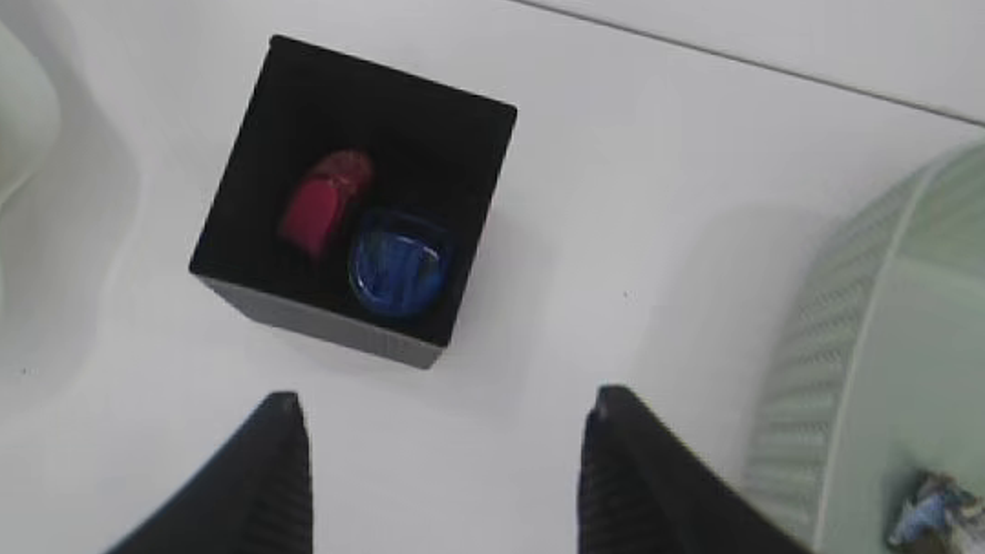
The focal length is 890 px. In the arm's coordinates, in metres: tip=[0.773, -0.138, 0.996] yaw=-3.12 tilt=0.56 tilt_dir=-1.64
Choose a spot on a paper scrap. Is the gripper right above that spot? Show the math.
Paper scrap: pixel (949, 518)
Where the gripper would land: (399, 372)
Gap right in the picture ≈ 0.189 m
Gap up in the picture ≈ -0.050 m
Picture right, in the arm's axes = (cos(yaw), sin(yaw)) = (cos(-3.12), sin(-3.12)) = (-1.000, -0.022)
Picture up, in the arm's axes = (-sin(yaw), cos(yaw)) = (0.022, -1.000)
Move = gap right × picture right + gap up × picture up = 0.189 × (-1.000, -0.022) + (-0.050) × (0.022, -1.000) = (-0.190, 0.046) m
Target = tip + move = (0.773, -0.138) + (-0.190, 0.046) = (0.583, -0.092) m
Length of the move = √((-0.190)² + 0.046²) = 0.195 m
Lined up (within 0.02 m)? 0.195 ≥ 0.02, so no
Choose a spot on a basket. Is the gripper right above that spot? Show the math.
Basket: pixel (850, 353)
Where the gripper would land: (399, 372)
Gap right in the picture ≈ 0.123 m
Gap up in the picture ≈ 0.007 m
Picture right, in the arm's axes = (cos(yaw), sin(yaw)) = (cos(-3.12), sin(-3.12)) = (-1.000, -0.022)
Picture up, in the arm's axes = (-sin(yaw), cos(yaw)) = (0.022, -1.000)
Move = gap right × picture right + gap up × picture up = 0.123 × (-1.000, -0.022) + 0.007 × (0.022, -1.000) = (-0.123, -0.010) m
Target = tip + move = (0.773, -0.138) + (-0.123, -0.010) = (0.650, -0.148) m
Length of the move = √((-0.123)² + (-0.010)²) = 0.123 m
Lined up (within 0.02 m)? 0.123 ≥ 0.02, so no
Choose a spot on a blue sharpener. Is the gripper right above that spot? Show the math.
Blue sharpener: pixel (399, 266)
Where the gripper would land: (399, 372)
Gap right in the picture ≈ 0.000 m
Gap up in the picture ≈ 0.038 m
Picture right, in the arm's axes = (cos(yaw), sin(yaw)) = (cos(-3.12), sin(-3.12)) = (-1.000, -0.022)
Picture up, in the arm's axes = (-sin(yaw), cos(yaw)) = (0.022, -1.000)
Move = gap right × picture right + gap up × picture up = 0.000 × (-1.000, -0.022) + 0.038 × (0.022, -1.000) = (0.001, -0.038) m
Target = tip + move = (0.773, -0.138) + (0.001, -0.038) = (0.774, -0.176) m
Length of the move = √(0.001² + (-0.038)²) = 0.038 m
Lined up (within 0.02 m)? 0.038 ≥ 0.02, so no
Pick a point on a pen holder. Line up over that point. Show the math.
Pen holder: pixel (256, 125)
Where the gripper would land: (399, 372)
Gap right in the picture ≈ -0.041 m
Gap up in the picture ≈ 0.069 m
Picture right, in the arm's axes = (cos(yaw), sin(yaw)) = (cos(-3.12), sin(-3.12)) = (-1.000, -0.022)
Picture up, in the arm's axes = (-sin(yaw), cos(yaw)) = (0.022, -1.000)
Move = gap right × picture right + gap up × picture up = -0.041 × (-1.000, -0.022) + 0.069 × (0.022, -1.000) = (0.043, -0.068) m
Target = tip + move = (0.773, -0.138) + (0.043, -0.068) = (0.816, -0.206) m
Length of the move = √(0.043² + (-0.068)²) = 0.080 m
Lined up before moving (within 0.02 m)? 0.080 ≥ 0.02, so no
